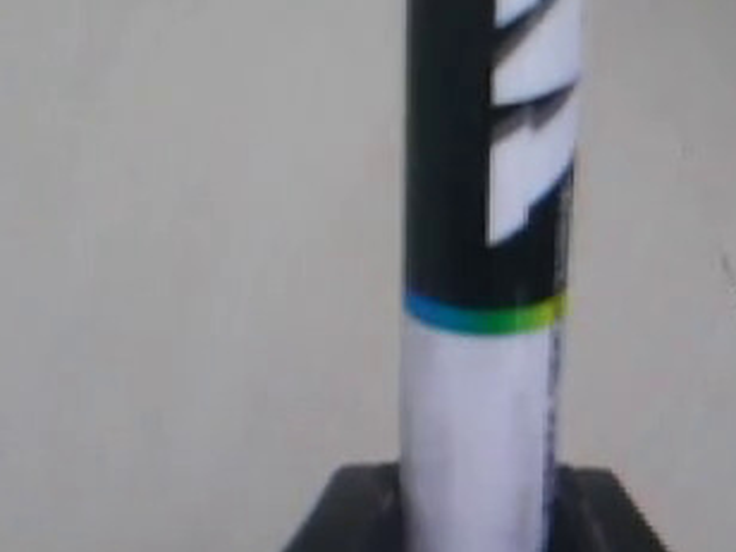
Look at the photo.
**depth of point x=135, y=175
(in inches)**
11.6 inches

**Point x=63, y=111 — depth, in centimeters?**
28.8 centimeters

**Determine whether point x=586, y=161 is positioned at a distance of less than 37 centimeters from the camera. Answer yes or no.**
yes

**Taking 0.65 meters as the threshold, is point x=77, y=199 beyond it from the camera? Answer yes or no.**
no

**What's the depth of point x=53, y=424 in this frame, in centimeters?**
35.8 centimeters

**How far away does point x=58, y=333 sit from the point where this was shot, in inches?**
13.2 inches

